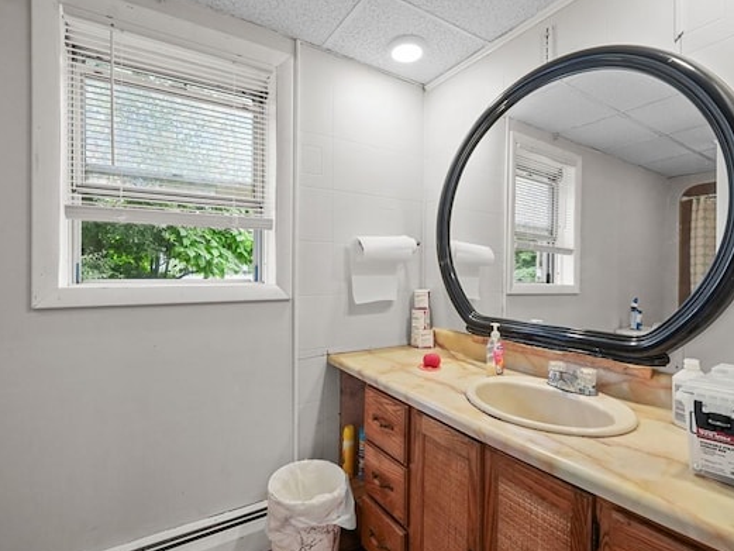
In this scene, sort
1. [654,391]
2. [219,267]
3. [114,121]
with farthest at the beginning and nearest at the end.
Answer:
[219,267]
[114,121]
[654,391]

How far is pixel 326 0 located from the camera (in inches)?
57.1

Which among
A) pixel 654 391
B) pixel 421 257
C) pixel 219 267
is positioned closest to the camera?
pixel 654 391

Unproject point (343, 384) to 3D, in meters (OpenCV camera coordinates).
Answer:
(-0.11, 0.52, 1.84)

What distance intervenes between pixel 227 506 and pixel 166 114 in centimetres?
158

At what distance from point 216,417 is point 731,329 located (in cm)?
173

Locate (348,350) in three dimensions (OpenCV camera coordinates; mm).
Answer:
(-85, 358, 1859)

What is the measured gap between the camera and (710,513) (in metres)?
0.64

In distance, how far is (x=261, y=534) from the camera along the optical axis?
5.33ft

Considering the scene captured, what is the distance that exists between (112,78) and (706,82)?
6.15 feet

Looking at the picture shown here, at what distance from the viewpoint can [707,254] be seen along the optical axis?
1019 millimetres

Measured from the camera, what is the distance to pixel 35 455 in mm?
1295

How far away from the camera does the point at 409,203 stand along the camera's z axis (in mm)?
2029

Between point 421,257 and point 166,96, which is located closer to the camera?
point 166,96

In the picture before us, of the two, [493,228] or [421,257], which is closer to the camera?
[493,228]

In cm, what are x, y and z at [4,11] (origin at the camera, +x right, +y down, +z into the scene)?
(-112, -82, 123)

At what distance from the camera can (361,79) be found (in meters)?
1.88

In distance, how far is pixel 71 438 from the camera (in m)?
1.34

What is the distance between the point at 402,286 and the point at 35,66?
162 centimetres

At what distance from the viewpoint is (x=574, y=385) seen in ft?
4.05

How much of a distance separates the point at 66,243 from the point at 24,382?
0.47m

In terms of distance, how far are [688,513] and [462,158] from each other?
1.50 meters

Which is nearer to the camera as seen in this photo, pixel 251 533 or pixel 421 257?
pixel 251 533
